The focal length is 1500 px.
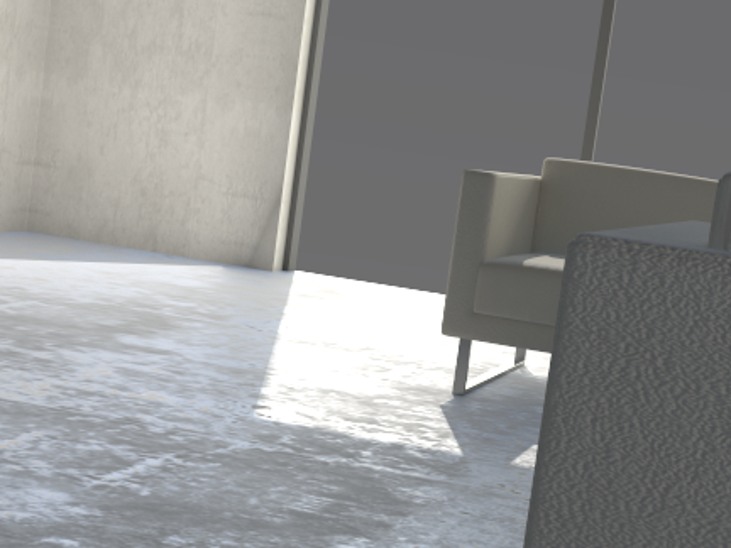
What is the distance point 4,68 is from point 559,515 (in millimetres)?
5958

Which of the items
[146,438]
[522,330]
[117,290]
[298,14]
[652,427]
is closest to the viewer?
[652,427]

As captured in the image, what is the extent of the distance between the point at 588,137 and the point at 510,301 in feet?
8.60

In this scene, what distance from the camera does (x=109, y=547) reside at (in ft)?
7.24

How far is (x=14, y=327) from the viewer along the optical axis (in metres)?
4.15

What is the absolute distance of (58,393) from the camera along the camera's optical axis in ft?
10.9

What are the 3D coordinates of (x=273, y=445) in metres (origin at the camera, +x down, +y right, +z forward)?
(0.35, -0.18, 3.04)

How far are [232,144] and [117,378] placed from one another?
10.5ft

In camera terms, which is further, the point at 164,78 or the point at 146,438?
the point at 164,78

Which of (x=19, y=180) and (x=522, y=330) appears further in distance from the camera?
(x=19, y=180)

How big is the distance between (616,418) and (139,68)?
5.99 m

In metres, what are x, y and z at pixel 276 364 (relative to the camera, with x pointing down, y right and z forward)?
(0.24, -0.24, 4.08)

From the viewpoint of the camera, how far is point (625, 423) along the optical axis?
990mm

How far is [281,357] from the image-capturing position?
166 inches

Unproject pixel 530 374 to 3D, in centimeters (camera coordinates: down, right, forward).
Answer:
(30, 50, 449)

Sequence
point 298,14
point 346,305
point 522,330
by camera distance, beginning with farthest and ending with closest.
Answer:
point 298,14, point 346,305, point 522,330

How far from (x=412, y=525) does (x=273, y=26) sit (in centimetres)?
434

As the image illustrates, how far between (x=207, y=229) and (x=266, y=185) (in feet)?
1.11

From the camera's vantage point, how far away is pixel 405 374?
4.18 m

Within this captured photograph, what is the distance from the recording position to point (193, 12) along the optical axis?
6.69 m

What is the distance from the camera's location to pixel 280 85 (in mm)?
6581

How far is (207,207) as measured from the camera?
6.71 meters
